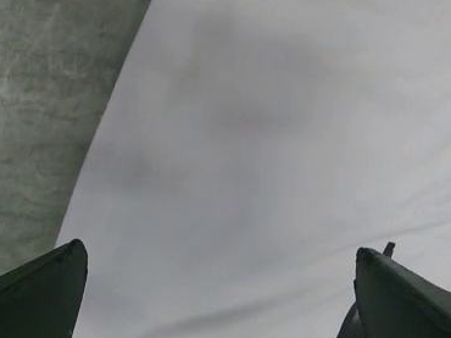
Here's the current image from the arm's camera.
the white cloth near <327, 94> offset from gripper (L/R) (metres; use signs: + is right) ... 0.052
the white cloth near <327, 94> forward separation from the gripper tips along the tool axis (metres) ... 0.122
